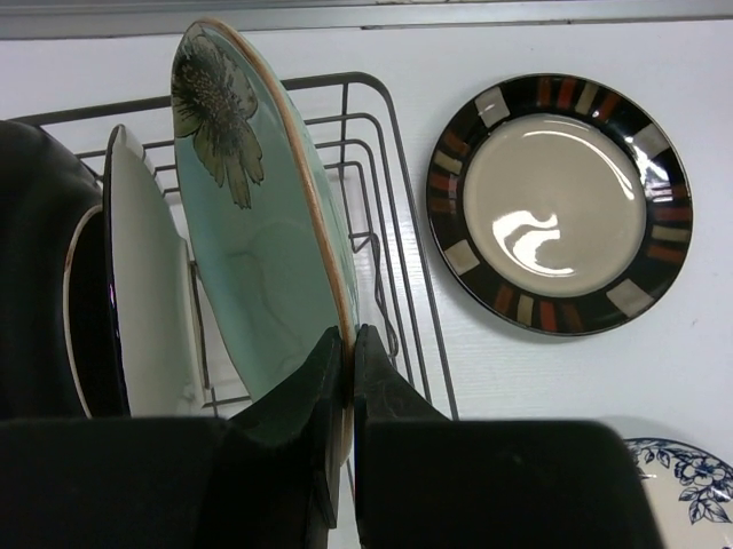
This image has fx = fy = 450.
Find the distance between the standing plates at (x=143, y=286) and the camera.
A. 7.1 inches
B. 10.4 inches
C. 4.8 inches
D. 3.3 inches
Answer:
A
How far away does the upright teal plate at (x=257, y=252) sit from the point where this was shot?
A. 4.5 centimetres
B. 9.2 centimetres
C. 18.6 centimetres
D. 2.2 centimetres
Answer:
C
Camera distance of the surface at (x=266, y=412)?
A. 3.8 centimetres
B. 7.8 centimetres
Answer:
B
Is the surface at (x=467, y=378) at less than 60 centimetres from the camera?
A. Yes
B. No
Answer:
A
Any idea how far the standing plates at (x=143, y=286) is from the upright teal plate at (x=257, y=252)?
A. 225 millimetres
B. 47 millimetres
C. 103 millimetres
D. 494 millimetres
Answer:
B
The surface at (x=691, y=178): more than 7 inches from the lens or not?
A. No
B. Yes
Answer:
B
